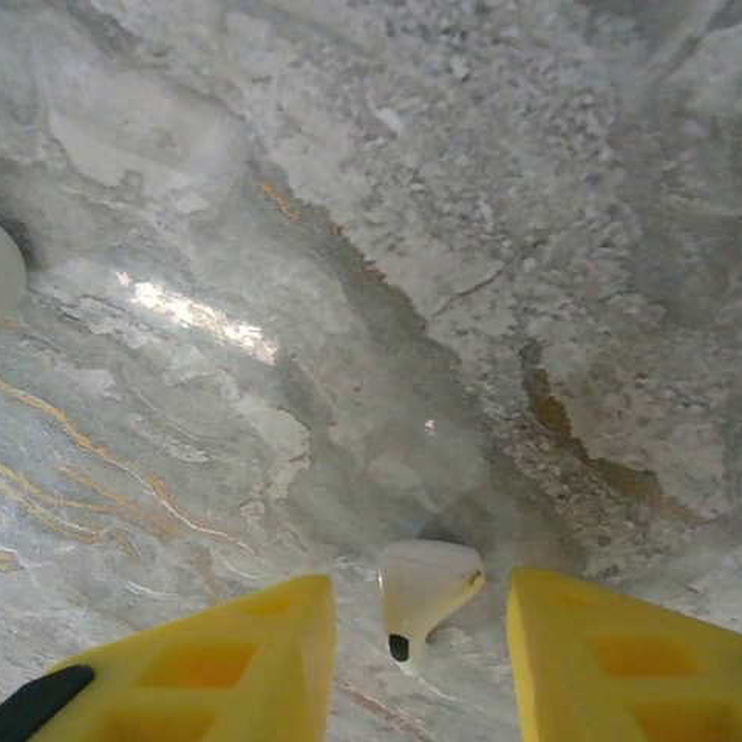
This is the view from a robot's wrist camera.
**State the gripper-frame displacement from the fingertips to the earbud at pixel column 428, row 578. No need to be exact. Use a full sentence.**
Travel 1 mm to the right, 4 mm up and 0 mm forward.

